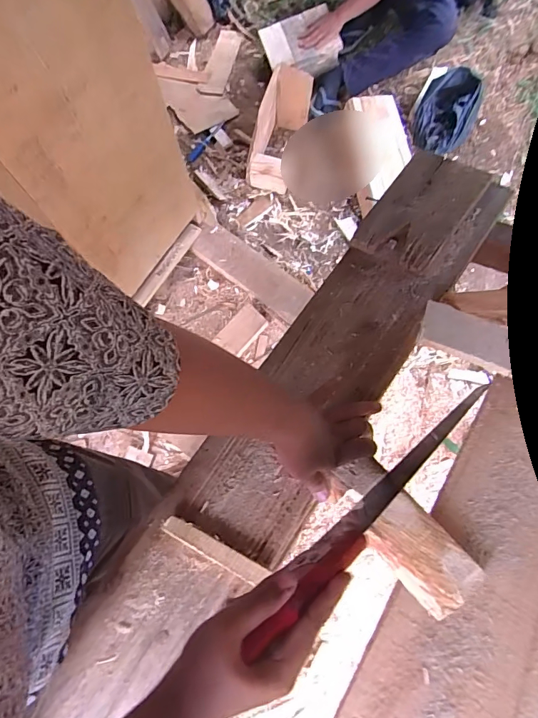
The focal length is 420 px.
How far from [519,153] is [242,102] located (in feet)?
3.99

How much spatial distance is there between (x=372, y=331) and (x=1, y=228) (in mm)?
494

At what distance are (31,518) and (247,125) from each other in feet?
5.85

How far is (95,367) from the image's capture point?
200 mm

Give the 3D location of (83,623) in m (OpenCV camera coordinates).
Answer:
(-0.209, 0.297, 0.473)

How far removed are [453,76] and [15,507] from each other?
2.06 meters

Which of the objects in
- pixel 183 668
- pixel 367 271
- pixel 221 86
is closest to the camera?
pixel 183 668

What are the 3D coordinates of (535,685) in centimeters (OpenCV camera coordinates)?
(26.5, 32.5, 41.9)

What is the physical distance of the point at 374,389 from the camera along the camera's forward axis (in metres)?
0.55

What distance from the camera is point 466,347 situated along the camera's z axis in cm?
52.5

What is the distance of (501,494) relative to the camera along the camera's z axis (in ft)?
1.61

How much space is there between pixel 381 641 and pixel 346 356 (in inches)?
12.89

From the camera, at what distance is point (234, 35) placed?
204.4 cm

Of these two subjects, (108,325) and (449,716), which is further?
(449,716)

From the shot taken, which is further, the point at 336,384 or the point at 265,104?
the point at 265,104

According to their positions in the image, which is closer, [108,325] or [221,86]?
[108,325]

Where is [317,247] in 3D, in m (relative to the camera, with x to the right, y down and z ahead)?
(0.179, -0.409, 1.541)

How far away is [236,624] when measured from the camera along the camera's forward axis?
0.32m

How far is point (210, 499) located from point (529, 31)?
251.9cm

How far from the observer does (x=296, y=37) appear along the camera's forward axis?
1843 mm

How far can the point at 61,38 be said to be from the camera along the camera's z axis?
0.73 m

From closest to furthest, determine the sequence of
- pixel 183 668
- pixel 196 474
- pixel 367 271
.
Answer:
1. pixel 183 668
2. pixel 196 474
3. pixel 367 271

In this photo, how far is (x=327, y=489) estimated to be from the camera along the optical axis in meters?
0.50
